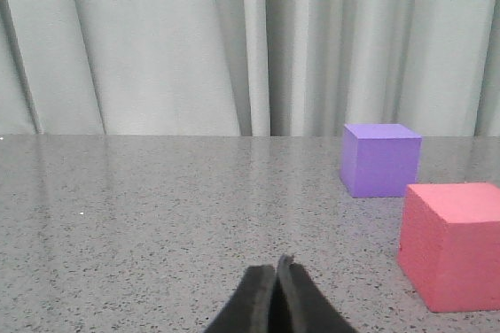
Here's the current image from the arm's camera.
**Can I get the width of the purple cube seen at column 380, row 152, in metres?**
0.077 metres

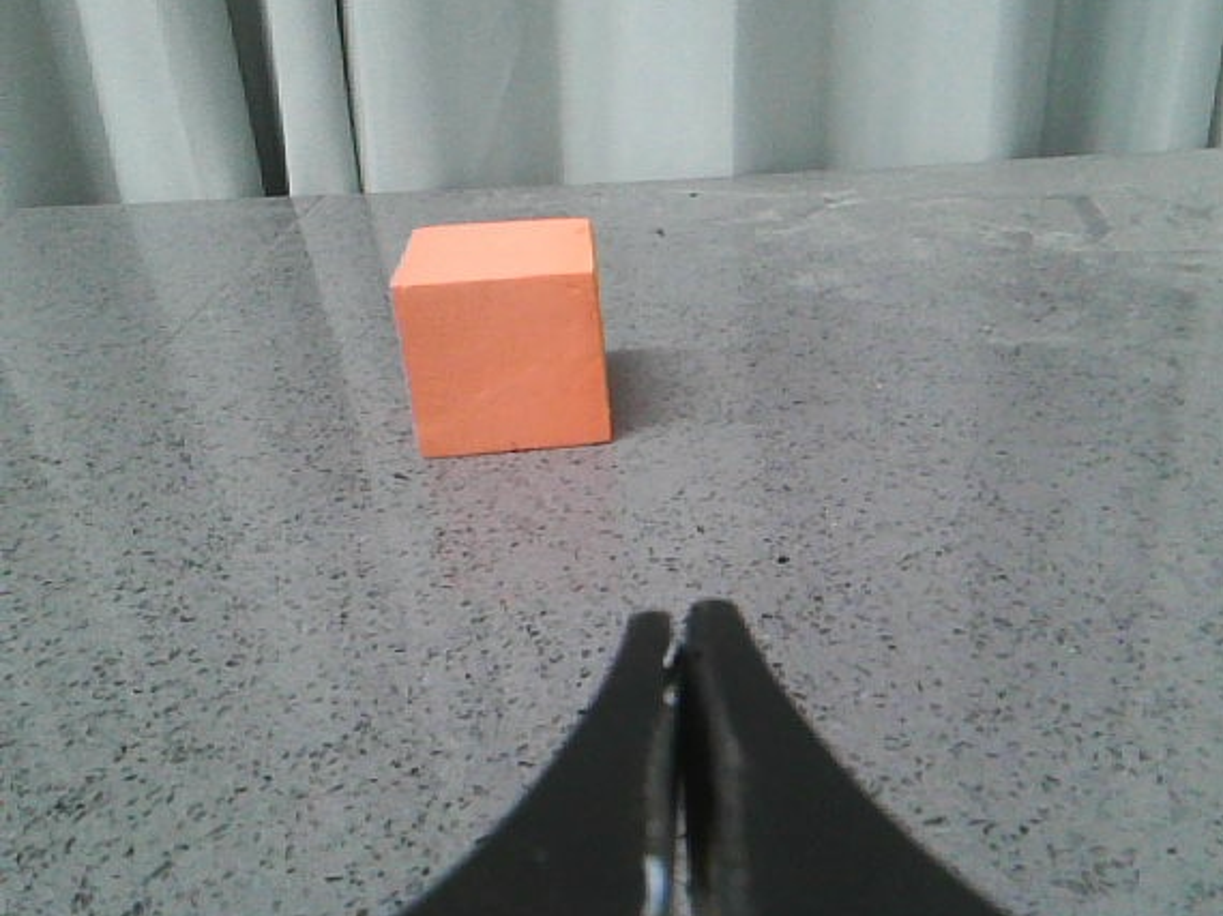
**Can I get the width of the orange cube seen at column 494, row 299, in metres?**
0.060 metres

